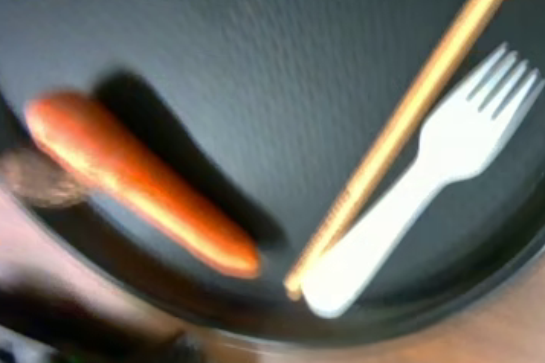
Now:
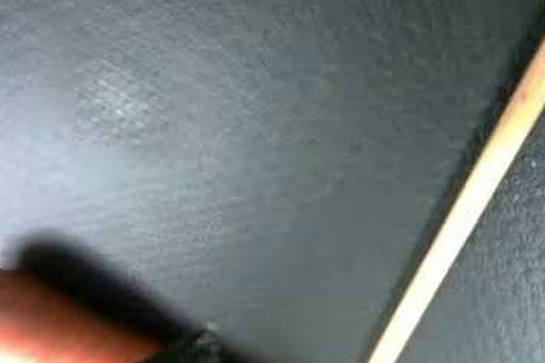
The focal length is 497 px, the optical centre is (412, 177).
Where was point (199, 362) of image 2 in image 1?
on the gripper
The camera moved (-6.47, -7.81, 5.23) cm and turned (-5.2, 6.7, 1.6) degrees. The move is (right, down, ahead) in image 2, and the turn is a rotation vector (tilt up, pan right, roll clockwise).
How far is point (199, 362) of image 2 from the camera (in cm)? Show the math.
Match in image 1: it moves with the camera, so can't triangulate
Estimated depth ≈ 8.6 cm
